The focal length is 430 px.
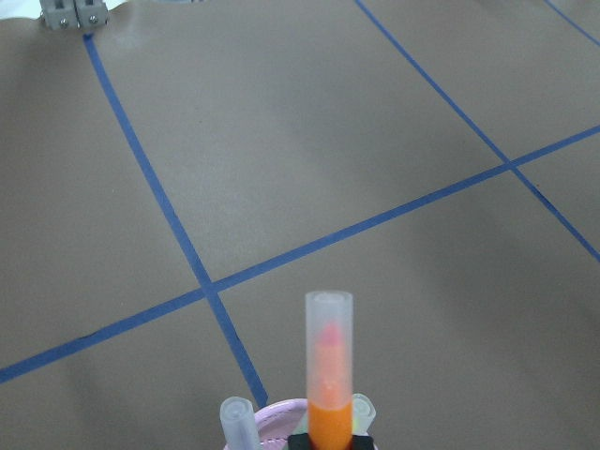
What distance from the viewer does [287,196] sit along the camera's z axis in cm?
44.3

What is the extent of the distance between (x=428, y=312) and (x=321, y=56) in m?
0.369

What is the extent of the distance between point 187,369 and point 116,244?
12.8 cm

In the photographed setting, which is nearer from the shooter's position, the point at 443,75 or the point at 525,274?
the point at 525,274

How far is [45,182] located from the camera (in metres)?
0.397

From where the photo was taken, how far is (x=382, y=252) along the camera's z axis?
42.7 centimetres

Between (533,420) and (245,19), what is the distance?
57.2 centimetres

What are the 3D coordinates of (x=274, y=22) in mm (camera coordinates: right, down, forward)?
(-36, -284, 605)

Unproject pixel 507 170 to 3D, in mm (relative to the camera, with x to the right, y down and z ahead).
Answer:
(253, -69, 531)

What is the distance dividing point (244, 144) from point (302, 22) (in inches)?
10.21

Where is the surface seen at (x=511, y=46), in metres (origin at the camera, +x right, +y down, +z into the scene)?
(0.340, -0.290, 0.697)

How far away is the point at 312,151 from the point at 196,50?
0.671ft

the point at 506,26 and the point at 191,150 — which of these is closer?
the point at 191,150

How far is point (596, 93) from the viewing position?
67.1 centimetres

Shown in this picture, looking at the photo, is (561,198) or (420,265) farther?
(561,198)

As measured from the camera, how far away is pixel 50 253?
362mm

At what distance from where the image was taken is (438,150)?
526 millimetres

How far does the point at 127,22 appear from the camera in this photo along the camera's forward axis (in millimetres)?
543

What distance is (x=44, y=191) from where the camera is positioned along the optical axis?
392 mm

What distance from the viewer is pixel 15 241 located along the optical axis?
361 mm

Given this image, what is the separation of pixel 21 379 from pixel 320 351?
10.53 inches

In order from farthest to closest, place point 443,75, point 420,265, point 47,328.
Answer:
point 443,75 > point 420,265 > point 47,328

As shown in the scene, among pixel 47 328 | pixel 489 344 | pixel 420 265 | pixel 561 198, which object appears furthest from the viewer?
pixel 561 198
